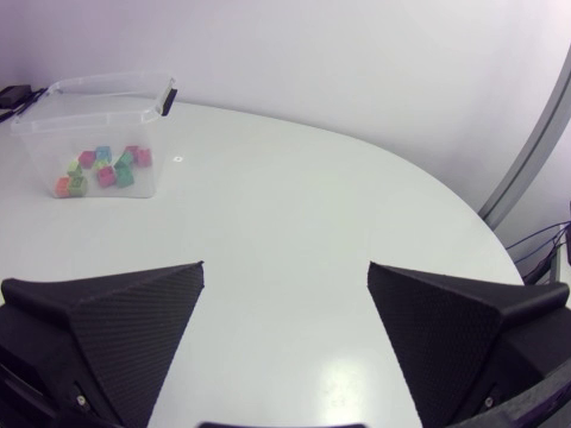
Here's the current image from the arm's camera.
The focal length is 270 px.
The container at [75, 124] nearer to the lens than the spot at [421, 325]? Return a boolean.
false

Calculate the distance from the spot at [439, 220] to the container at [75, 124]. Report lengths in inches. A rough figure will do. Write numbers in words.
twenty-eight inches

Depth-wise, which is further back, the spot at [328, 214] or the spot at [257, 36]?
the spot at [257, 36]

Between the spot at [405, 67] and the spot at [156, 175], which is at greater depth?
the spot at [405, 67]

depth of the spot at [477, 199]
Report lengths in inches. A rough figure will do. Write numbers in words.
thirty-two inches

Estimate depth: the spot at [439, 220]. Report lengths in inches. A rough figure will do. Write numbers in words.
twenty-one inches

